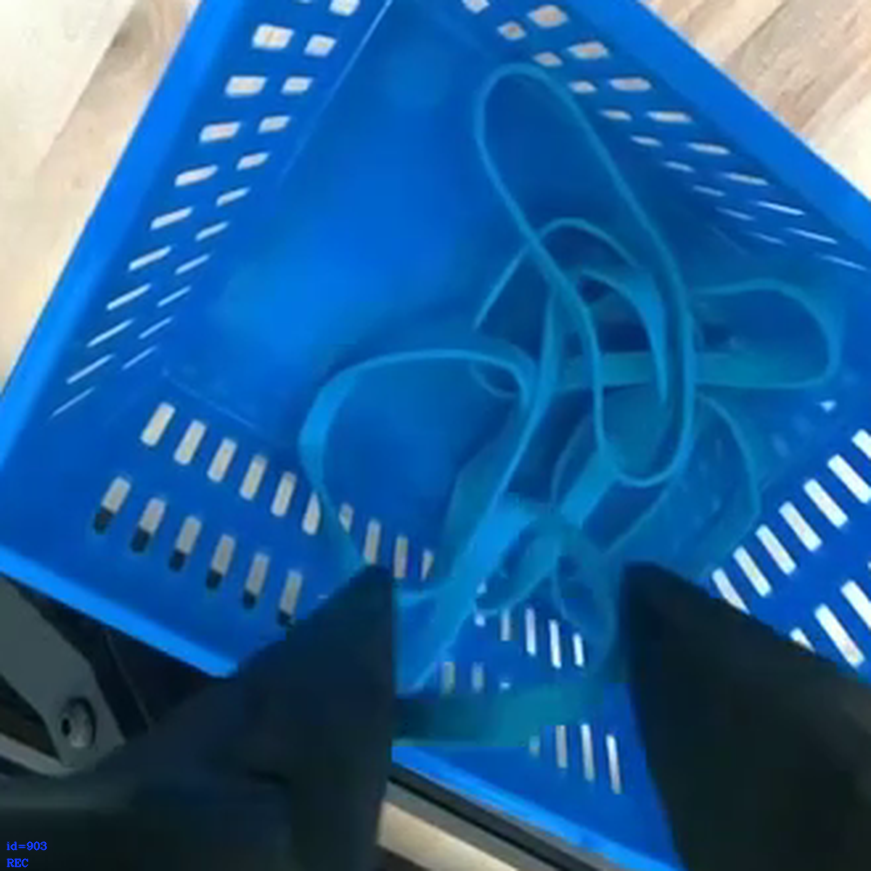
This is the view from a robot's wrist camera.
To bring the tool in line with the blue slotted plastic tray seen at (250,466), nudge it left.
